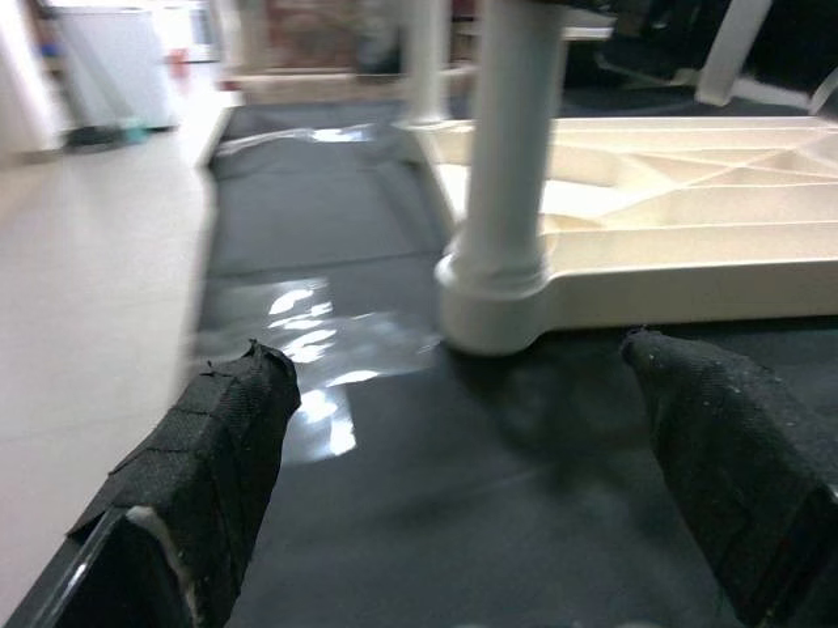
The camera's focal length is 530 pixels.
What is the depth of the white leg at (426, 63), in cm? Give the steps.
Real size: about 3.9 cm
Edges: (407, 63), (445, 63)
Size in the image = 445 - 407 = 38 px
Depth = focal length * real size / size in the image = 530 * 3.9 / 38 = 54.4 cm
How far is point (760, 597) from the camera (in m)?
0.068
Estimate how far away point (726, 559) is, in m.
0.075
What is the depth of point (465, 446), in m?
0.224
